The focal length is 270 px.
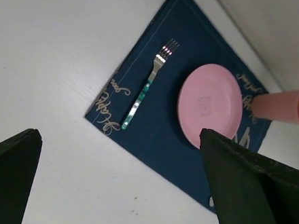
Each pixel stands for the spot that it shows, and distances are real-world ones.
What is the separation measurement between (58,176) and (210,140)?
15.22 inches

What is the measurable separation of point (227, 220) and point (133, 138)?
1.393 feet

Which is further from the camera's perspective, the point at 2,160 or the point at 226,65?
the point at 226,65

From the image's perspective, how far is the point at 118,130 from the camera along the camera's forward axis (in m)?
0.52

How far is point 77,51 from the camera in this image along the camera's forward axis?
467 mm

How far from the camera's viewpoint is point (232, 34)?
685 mm

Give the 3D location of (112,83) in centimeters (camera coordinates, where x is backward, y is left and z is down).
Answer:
(-50.1, 7.1, -5.5)

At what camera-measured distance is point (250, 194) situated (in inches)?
3.65

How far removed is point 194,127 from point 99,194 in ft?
0.84

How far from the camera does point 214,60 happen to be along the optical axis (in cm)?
65.0

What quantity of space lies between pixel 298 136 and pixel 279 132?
0.10m

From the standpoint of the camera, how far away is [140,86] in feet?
1.77

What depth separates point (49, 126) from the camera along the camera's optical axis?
44.5 centimetres

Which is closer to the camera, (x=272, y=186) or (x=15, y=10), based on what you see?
(x=272, y=186)

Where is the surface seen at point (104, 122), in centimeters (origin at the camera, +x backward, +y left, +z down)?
(-49.7, 8.4, 2.0)

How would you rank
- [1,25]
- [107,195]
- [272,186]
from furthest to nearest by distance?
[107,195] > [1,25] > [272,186]

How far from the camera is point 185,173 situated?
61.2 cm
